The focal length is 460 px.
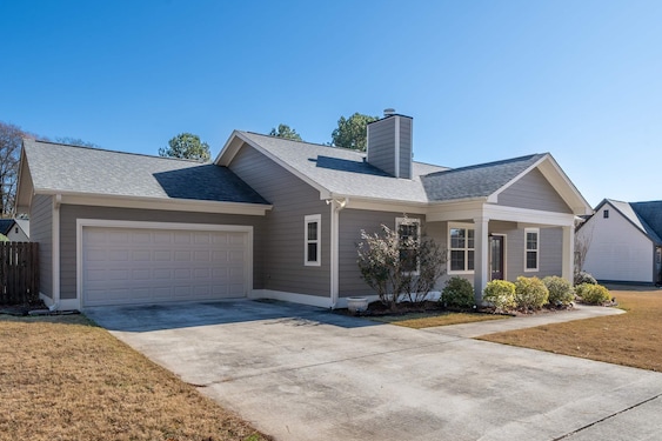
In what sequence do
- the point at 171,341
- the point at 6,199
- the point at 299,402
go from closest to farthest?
1. the point at 299,402
2. the point at 171,341
3. the point at 6,199

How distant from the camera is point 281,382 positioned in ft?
18.4

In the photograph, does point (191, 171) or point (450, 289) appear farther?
point (191, 171)

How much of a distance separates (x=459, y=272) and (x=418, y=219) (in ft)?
9.14

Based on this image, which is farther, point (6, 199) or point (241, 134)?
point (6, 199)

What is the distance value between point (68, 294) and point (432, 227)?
405 inches

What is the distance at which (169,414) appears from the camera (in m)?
4.36

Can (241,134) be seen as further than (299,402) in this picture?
Yes

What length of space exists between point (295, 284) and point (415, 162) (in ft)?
27.7

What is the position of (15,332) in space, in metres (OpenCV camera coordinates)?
(-5.69, 2.02, 8.37)

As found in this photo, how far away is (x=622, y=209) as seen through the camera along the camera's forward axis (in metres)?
27.3

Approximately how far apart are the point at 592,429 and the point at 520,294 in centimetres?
904

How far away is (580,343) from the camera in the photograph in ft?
26.8

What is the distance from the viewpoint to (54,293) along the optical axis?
11469 millimetres

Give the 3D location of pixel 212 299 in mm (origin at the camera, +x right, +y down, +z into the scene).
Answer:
(-3628, 2415, 14138)

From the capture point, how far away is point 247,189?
15.6 m

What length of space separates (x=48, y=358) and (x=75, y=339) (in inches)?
53.8

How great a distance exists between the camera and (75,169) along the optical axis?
42.5 ft

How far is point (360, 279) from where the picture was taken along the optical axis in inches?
506

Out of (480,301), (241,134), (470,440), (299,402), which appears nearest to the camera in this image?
(470,440)

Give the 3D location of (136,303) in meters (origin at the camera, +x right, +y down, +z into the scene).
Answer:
(-5.37, 2.32, 12.82)

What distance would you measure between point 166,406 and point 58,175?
32.1 ft

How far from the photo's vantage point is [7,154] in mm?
38280
